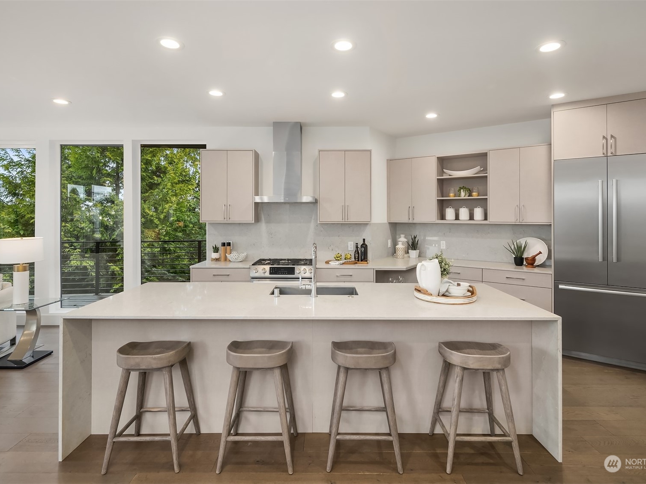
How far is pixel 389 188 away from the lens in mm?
4994

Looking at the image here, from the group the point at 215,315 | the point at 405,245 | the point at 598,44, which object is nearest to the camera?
the point at 215,315

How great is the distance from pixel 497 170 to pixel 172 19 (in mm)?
3630

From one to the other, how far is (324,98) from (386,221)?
2.01 metres

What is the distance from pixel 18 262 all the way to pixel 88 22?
2501mm

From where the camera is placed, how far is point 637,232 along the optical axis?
328cm

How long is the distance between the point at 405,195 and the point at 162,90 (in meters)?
3.07

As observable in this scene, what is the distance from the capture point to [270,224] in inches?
188

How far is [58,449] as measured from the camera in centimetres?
221

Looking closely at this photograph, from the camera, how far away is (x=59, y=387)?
2044 mm

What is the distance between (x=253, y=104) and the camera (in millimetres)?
3764

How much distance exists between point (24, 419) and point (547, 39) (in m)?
4.35

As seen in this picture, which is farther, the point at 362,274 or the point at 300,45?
the point at 362,274

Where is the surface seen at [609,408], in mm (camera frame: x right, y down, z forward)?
(2072, 1206, 2643)

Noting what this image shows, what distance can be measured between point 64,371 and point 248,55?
234 centimetres

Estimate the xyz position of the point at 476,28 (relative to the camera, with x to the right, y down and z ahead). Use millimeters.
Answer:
(952, -1321, 2273)

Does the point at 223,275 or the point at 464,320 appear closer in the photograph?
the point at 464,320

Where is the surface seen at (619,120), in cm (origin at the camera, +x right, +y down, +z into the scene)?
(273, -112, 336)

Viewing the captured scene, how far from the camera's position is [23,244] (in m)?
3.58

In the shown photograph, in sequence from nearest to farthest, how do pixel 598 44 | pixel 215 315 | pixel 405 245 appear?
pixel 215 315, pixel 598 44, pixel 405 245

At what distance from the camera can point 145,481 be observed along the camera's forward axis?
1924mm

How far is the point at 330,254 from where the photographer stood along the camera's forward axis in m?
4.75

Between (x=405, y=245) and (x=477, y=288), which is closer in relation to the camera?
(x=477, y=288)
